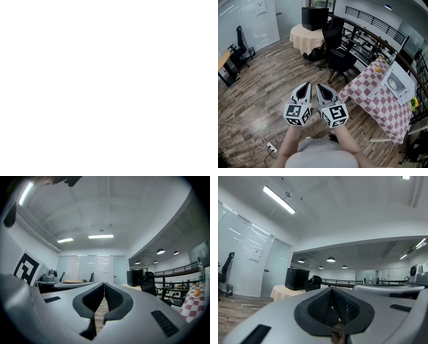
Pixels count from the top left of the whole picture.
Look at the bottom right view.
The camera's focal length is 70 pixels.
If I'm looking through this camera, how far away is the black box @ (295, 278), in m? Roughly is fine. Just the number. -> 1.3
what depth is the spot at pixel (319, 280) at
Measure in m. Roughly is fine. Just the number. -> 1.3
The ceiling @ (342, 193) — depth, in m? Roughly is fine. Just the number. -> 1.5
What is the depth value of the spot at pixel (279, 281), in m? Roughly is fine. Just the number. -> 2.4
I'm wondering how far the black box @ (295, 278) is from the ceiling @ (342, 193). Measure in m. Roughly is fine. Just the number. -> 2.9
